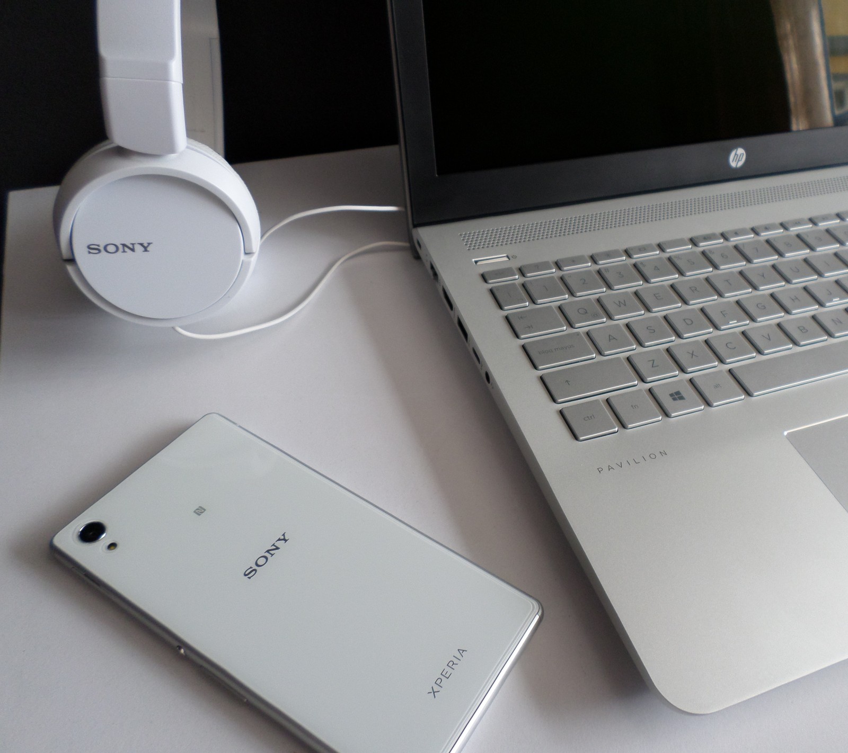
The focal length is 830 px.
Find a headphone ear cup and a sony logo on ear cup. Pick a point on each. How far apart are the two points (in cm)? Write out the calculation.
Headphone ear cup: at (157, 232), depth: about 32.8 cm
Sony logo on ear cup: at (118, 247), depth: about 32.7 cm
Offset in the image plane: about 1.6 cm
Depth offset = 32.8 - 32.7 = 0.1 cm
Total distance = sqrt(offset in the image plane^2 + depth offset^2) = sqrt(1.6^2 + 0.1^2) = 1.6 cm
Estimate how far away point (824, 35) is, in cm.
41.2
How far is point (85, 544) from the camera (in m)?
0.28
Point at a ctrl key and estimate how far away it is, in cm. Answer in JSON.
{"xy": [589, 420], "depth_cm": 31.3}
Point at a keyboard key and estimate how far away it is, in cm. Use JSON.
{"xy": [589, 379], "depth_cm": 32.7}
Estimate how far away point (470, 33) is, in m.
0.36
